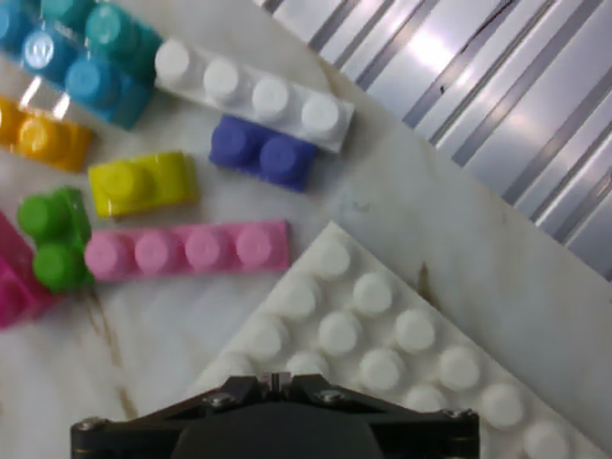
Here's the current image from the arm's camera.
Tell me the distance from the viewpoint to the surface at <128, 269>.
35.8cm

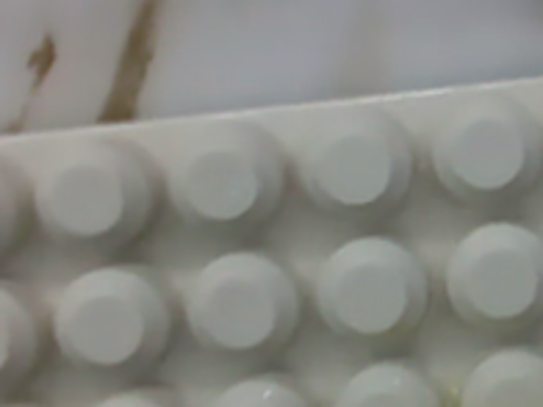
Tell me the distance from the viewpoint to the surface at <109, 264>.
31.4cm

